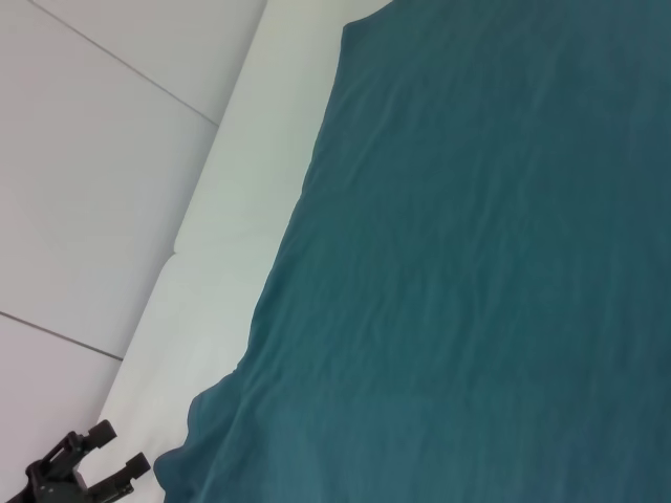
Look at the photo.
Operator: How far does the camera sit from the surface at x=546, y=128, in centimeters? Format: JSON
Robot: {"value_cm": 44.5}
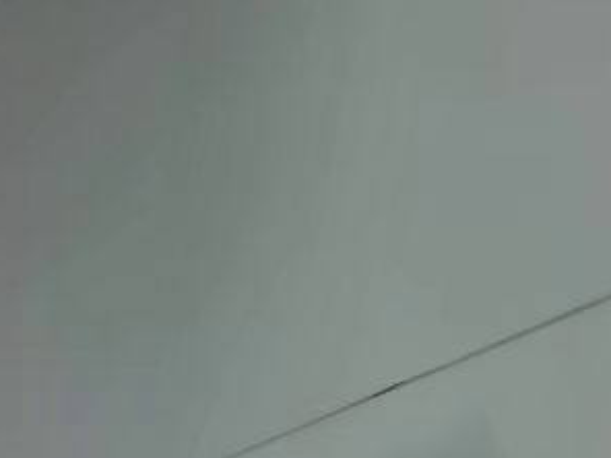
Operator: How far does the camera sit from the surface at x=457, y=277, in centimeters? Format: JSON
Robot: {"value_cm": 51.1}
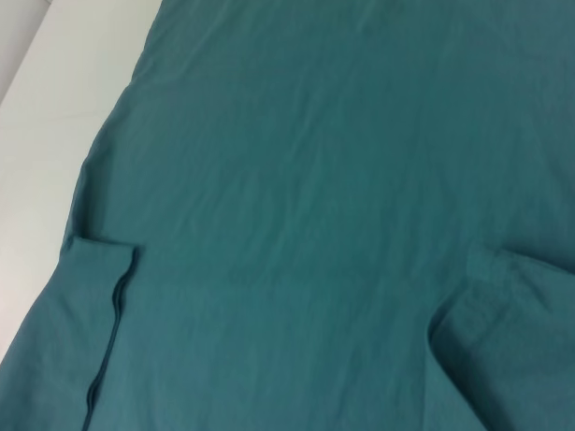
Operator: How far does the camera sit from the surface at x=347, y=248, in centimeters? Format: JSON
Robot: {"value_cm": 35.5}
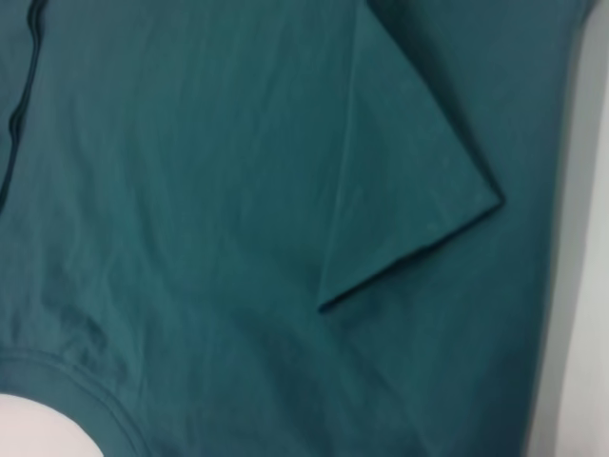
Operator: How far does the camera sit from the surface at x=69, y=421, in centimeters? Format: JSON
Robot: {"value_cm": 31.8}
